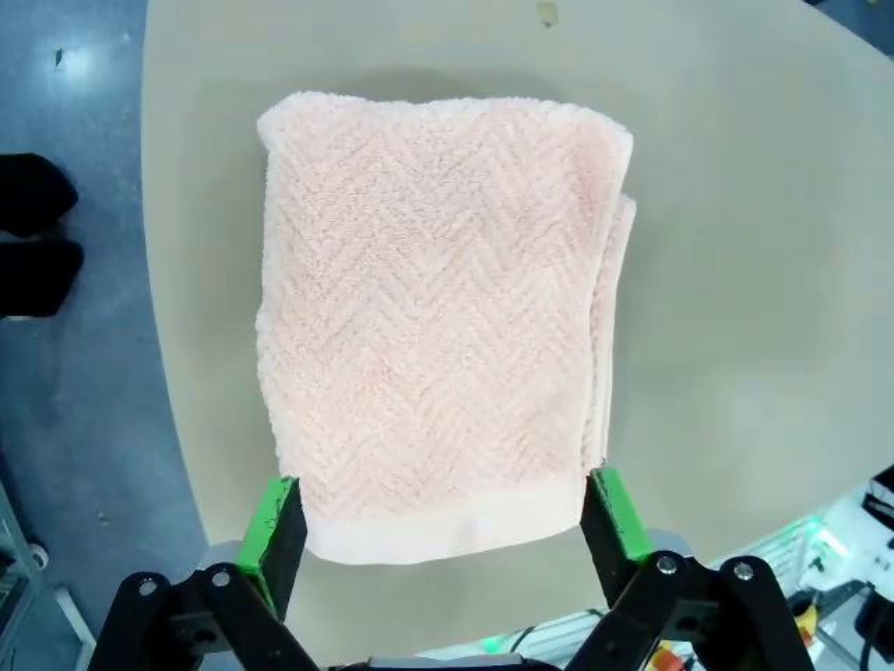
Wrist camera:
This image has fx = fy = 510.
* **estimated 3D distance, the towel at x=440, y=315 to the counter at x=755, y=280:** 31 cm
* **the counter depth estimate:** 38 cm
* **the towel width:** 19 cm
